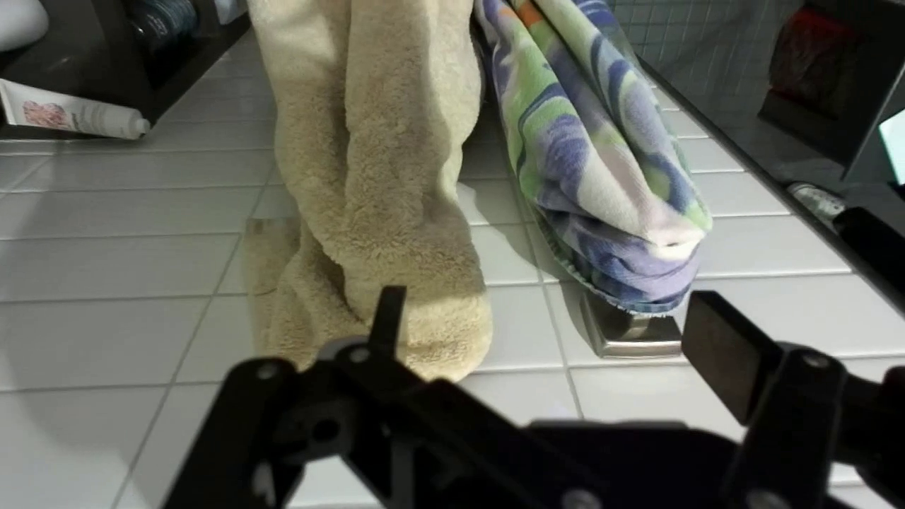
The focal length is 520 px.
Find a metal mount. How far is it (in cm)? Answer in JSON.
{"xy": [629, 335], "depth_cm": 30.2}
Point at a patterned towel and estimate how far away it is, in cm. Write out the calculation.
Position in the image: (601, 134)
Opposite edges: (516, 181), (662, 116)
Apparent span = √((662 − 516)² + (181 − 116)²) = 160 px
True span ≈ 10.6 cm
Distance = focal length × true span ÷ apparent span = 520 × 10.6 ÷ 160 = 34.5 cm
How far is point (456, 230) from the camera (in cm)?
28.2
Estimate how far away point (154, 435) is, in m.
0.265
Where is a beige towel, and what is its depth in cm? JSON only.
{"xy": [402, 155], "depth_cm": 28.9}
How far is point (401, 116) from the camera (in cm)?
30.2
